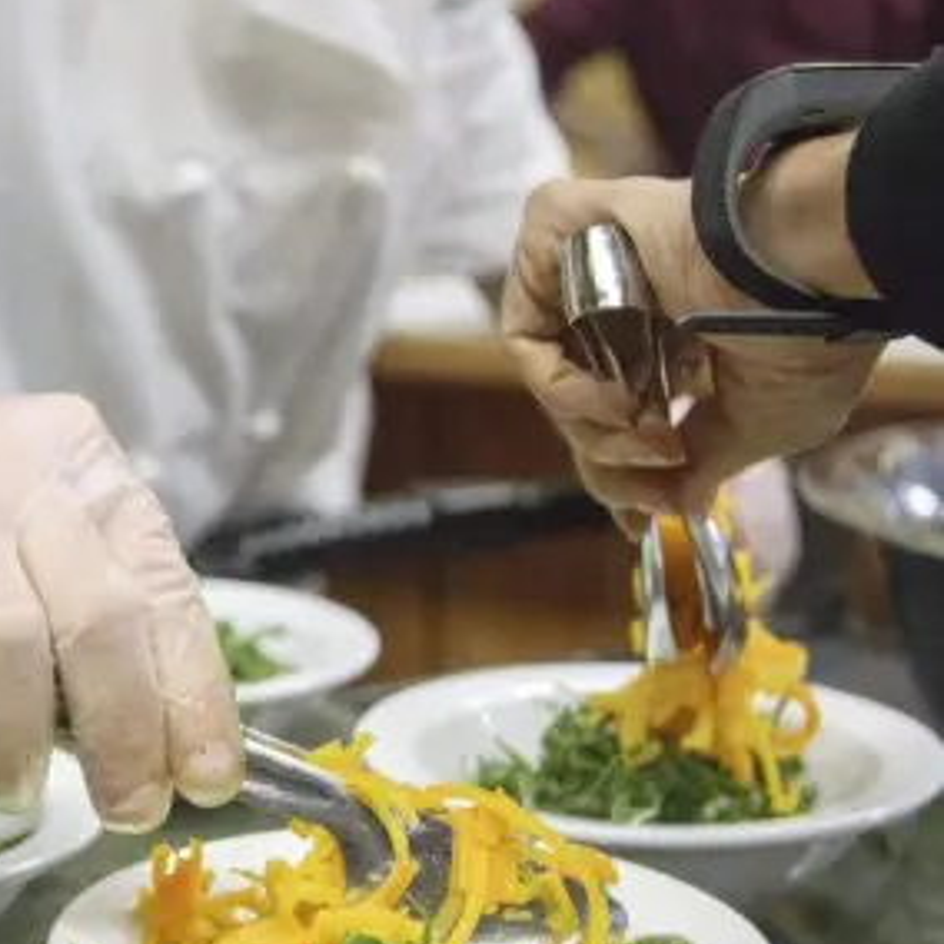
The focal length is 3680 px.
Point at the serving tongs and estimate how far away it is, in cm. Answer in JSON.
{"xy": [314, 806], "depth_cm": 92.8}
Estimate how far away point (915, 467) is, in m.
1.23
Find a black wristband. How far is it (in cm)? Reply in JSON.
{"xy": [759, 141], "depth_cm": 95.1}
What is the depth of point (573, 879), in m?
0.93
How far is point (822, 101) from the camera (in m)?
0.95
